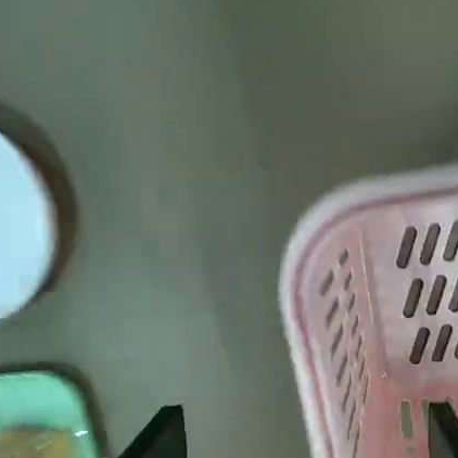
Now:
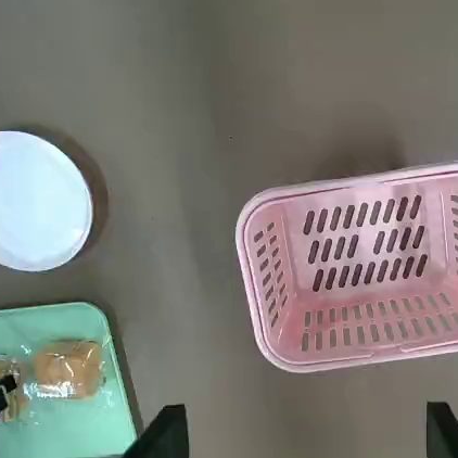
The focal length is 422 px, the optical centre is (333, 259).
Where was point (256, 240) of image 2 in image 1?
[324, 291]
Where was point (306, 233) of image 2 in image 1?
[402, 267]
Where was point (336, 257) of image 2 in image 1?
[454, 308]
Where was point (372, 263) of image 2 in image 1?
out of view
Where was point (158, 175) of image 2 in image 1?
[155, 170]
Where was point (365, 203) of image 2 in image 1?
out of view
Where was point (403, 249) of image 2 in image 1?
out of view
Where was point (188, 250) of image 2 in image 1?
[203, 293]
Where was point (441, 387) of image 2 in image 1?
out of view
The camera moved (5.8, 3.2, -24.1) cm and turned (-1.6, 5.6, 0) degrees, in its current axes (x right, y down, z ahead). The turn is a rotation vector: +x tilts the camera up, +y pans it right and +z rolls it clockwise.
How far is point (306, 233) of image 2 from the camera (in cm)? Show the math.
Match in image 1: (402, 267)
Lens distortion: small
With the camera's turn undone = (402, 267) rotated by (1.6, -5.6, 0) degrees = (360, 255)
Disparity in x = 360 − 306 = 54 px
Pixels from centre = 360 − 333 = 27 px
Depth = (focal length × move right − pixels from centre × move ahead) / disparity = (422 × 5.8 − 27 × (-24.1)) / 54 = (2447.6 − (-650.7)) / 54 = 3098.3 / 54 = 57.4 cm
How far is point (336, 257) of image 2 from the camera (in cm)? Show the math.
Match in image 1: (454, 308)
Lens distortion: small
With the camera's turn undone = (454, 308) rotated by (1.6, -5.6, 0) degrees = (410, 295)
Disparity in x = 410 − 336 = 74 px
Pixels from centre = 410 − 333 = 77 px
Depth = (focal length × move right − pixels from centre × move ahead) / disparity = (422 × 5.8 − 77 × (-24.1)) / 74 = (2447.6 − (-1855.7)) / 74 = 4303.3 / 74 = 58.2 cm
